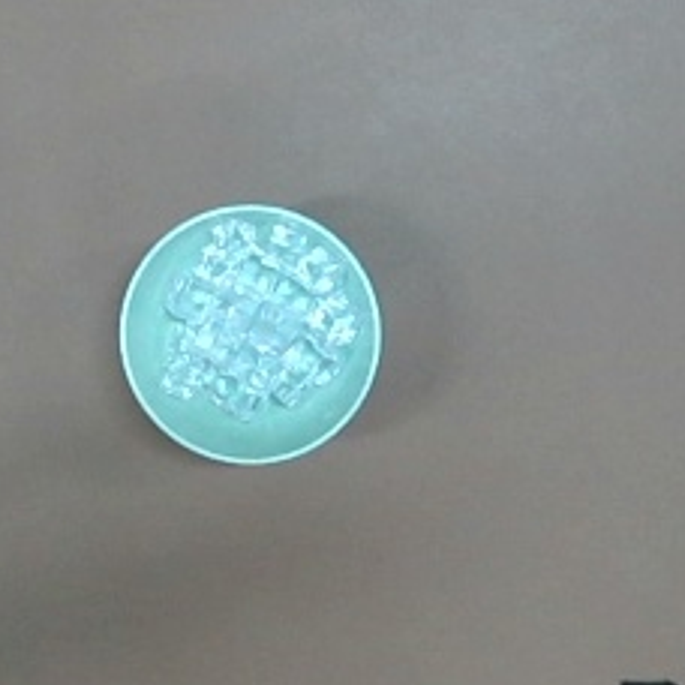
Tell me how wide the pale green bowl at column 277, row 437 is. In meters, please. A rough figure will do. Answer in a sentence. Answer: The pale green bowl at column 277, row 437 measures 0.13 m across.
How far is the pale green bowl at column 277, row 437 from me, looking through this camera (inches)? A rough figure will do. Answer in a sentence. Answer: Relative to the camera, the pale green bowl at column 277, row 437 sits at a depth of 24 in.
